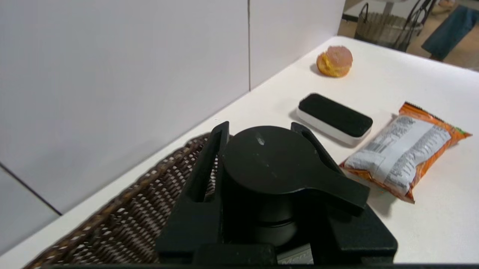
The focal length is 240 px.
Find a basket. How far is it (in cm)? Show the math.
Location: (386, 30)
Opposite edges: (358, 17), (420, 30)
Apparent size = √((420 − 358)² + (30 − 17)²) = 63 px
True size ≈ 30.7 cm
Distance from the camera = focal length × true size / apparent size = 240 × 30.7 / 63 = 117.0 cm
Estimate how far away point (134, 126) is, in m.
0.359
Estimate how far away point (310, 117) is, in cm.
45.2
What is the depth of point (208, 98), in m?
0.456
